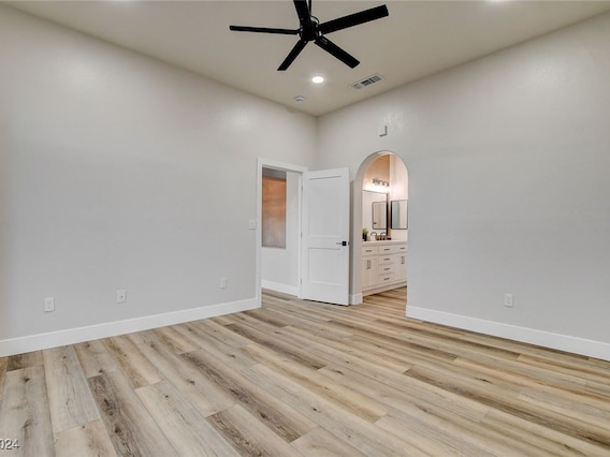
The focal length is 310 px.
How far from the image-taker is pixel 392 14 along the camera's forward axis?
2808 millimetres

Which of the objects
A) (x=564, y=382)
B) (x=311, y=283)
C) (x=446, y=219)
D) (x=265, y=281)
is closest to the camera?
(x=564, y=382)

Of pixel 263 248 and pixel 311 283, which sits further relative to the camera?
pixel 263 248

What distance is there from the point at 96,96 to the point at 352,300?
4104 millimetres

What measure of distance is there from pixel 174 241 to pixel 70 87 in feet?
6.04

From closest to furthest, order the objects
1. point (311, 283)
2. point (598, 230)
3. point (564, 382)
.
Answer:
point (564, 382)
point (598, 230)
point (311, 283)

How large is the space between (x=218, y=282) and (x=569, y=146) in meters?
4.12

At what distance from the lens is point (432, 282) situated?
3.93 m

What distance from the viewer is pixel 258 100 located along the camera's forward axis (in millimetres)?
4551

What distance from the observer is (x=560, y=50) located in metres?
3.06

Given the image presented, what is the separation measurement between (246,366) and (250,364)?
52 mm

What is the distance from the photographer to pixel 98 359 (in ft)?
8.71

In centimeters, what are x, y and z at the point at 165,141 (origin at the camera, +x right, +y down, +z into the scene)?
(-164, -103, 365)

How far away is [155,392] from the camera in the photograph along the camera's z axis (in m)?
2.16

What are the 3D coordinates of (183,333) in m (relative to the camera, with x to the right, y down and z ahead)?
(-1.34, 1.14, 3.39)

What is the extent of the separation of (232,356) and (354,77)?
354 cm

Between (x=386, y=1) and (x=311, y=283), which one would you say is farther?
(x=311, y=283)

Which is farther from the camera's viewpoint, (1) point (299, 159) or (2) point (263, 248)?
(2) point (263, 248)

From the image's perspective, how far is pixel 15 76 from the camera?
276 cm

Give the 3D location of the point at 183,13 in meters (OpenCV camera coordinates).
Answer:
(-1.11, -1.95, 2.81)

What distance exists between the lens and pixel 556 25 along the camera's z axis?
118 inches

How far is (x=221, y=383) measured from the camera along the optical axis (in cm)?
229

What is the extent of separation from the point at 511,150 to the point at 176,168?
3.77 metres
